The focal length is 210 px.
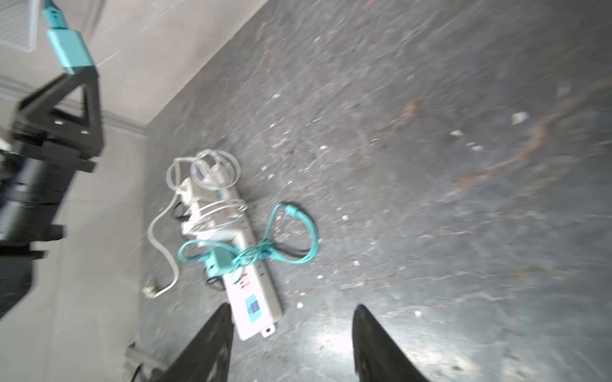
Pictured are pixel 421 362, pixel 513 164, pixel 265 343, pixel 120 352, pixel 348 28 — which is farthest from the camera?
pixel 120 352

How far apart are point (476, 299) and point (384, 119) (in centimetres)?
20.5

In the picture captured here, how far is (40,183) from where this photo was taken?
9.84 inches

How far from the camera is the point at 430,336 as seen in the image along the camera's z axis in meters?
0.22

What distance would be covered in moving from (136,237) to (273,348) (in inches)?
27.69

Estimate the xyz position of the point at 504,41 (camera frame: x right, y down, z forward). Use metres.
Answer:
(0.211, -0.139, 0.214)

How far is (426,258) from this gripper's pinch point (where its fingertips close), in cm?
20.2

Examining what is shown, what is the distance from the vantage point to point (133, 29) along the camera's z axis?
506mm

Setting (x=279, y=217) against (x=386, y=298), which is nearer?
(x=386, y=298)

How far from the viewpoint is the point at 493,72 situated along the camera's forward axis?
0.22 metres

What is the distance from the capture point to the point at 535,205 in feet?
0.62

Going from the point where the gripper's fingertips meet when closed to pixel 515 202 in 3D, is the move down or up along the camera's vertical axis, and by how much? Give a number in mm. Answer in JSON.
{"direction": "up", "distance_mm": 41}

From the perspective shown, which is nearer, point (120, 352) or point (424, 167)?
point (424, 167)

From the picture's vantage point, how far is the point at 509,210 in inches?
7.80

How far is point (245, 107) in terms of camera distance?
0.46m

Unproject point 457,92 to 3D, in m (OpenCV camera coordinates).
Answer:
(0.179, -0.100, 0.232)

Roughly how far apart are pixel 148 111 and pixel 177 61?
28.1 centimetres

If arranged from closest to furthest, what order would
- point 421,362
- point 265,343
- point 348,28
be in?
1. point 421,362
2. point 348,28
3. point 265,343

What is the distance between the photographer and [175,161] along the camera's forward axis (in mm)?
622

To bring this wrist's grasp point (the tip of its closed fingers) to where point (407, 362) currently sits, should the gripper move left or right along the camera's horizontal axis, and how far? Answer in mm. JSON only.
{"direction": "right", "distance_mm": 35}

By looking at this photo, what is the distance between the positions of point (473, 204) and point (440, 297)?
95 millimetres

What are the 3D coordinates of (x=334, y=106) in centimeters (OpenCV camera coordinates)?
(6.2, -11.9, 32.3)

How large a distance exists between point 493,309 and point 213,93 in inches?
24.15

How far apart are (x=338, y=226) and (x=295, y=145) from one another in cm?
14.6

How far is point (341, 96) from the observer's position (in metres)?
0.32

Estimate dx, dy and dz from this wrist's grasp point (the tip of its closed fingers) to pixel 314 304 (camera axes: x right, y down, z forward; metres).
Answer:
(0.032, 0.103, 0.212)

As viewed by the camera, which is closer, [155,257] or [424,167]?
[424,167]
